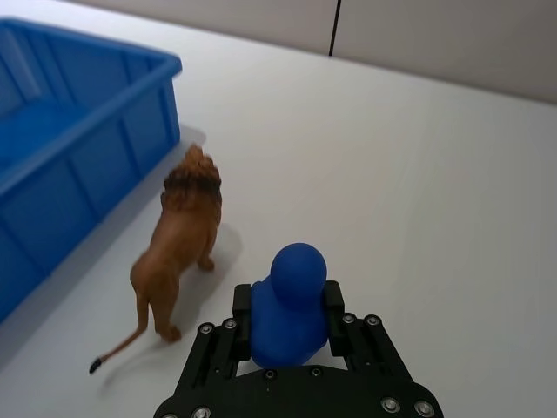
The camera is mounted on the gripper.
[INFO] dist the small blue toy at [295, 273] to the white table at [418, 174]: 193 mm.
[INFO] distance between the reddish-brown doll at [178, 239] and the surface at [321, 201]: 127 mm.
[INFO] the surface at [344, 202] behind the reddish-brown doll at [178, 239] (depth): 95 mm.
